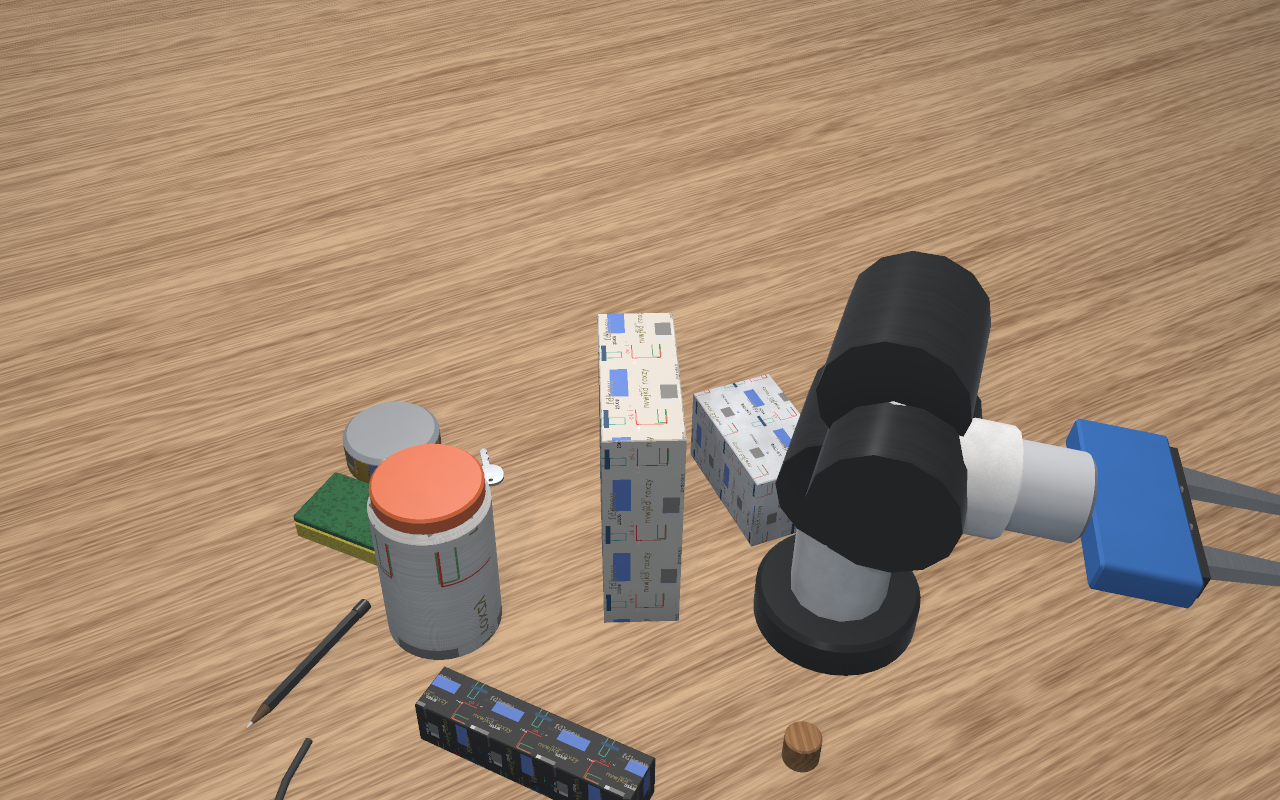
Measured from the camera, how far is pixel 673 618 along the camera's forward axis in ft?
3.216

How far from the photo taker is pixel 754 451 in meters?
1.028

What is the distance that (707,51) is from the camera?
179.0cm

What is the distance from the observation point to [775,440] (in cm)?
103.9

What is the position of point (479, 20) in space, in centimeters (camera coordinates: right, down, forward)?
(-24.0, -56.9, 186.6)

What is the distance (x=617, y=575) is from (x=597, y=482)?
0.170 m

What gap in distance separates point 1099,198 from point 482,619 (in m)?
0.953

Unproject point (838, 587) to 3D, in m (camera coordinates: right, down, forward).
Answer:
(0.146, 0.138, 0.917)

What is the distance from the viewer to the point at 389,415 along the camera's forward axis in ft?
3.663

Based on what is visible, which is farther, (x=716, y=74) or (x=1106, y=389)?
(x=716, y=74)

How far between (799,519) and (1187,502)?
25.0 centimetres

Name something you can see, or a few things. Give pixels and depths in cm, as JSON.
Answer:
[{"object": "box", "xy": [745, 451], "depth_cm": 102.8}, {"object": "cylinder", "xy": [802, 746], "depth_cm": 86.6}]

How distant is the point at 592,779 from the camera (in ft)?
2.707

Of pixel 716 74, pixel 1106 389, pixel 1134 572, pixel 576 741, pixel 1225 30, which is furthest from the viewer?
pixel 1225 30

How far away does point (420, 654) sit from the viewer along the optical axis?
943 mm

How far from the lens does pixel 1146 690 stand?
3.070 feet

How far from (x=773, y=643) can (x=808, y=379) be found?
0.339 meters

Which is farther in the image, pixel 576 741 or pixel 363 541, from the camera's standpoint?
pixel 363 541
